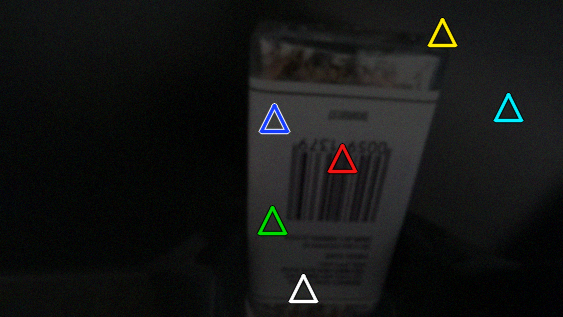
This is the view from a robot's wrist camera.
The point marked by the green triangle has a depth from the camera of 7.7 centimetres.
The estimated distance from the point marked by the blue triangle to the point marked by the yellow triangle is 8.7 centimetres.
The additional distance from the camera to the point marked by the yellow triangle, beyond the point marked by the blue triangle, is 4.4 centimetres.
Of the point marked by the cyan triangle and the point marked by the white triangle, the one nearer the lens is the point marked by the white triangle.
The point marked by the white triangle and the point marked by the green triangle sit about 2.5 centimetres from each other.
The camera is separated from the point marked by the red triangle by 7.0 centimetres.
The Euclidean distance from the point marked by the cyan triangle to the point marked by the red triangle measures 10.8 centimetres.
